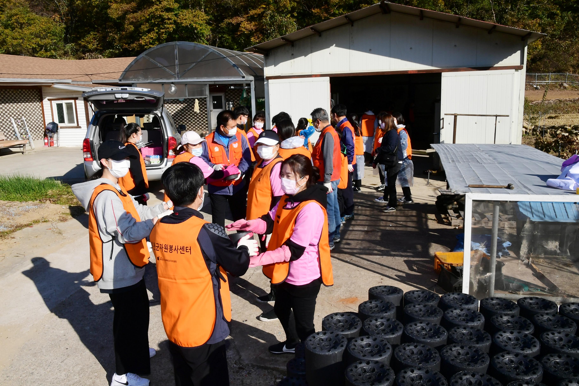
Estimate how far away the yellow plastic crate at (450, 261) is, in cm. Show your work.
Edges: (434, 262), (463, 262)
Real size ≈ 33.6 cm
Size in pixels = 463 − 434 = 29 px
Focal length ≈ 430 px
Distance from the camera = focal length × real size ÷ size in pixels = 430 × 33.6 ÷ 29 = 498.2 cm
